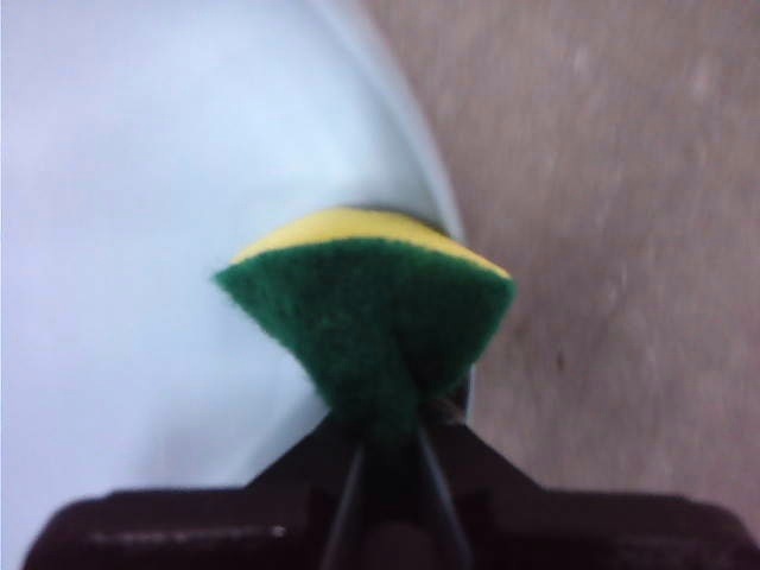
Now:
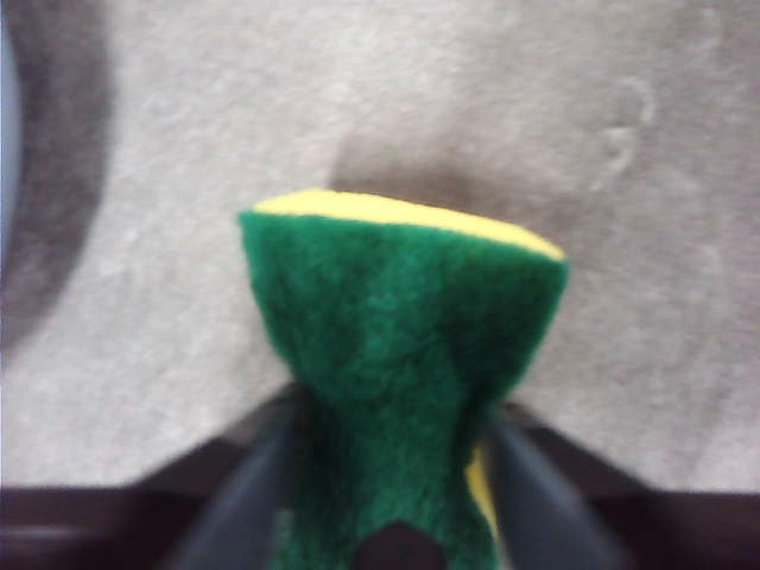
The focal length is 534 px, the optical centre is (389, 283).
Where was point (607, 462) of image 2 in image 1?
on the gripper
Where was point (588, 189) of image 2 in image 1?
[583, 309]
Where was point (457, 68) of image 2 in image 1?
[525, 241]
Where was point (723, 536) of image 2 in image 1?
on the gripper
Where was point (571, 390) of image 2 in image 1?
[572, 413]
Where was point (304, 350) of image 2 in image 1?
moved
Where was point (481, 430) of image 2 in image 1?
on the gripper
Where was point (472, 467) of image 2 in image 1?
moved
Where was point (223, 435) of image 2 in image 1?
on the gripper
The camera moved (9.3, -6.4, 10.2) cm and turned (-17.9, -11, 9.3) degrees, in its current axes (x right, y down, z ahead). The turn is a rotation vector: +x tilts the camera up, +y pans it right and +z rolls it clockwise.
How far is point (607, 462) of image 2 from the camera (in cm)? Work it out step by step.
In image 1: it moves with the camera, so can't triangulate
Estimated depth: about 9.1 cm
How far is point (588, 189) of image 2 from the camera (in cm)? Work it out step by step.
In image 1: (583, 309)
Lens distortion: small
Without the rotation = (583, 309) rotated by (17.9, 11, -9.3) degrees = (710, 86)
Disparity in x = 710 - 588 = 122 px
Pixels from centre = 710 - 389 = 321 px
Depth = (focal length * move right - pixels from centre * move ahead) / disparity = (534 * 9.3 - 321 * 10.2) / 122 = (4966.2 - 3274.2) / 122 = 1692 / 122 = 13.9 cm
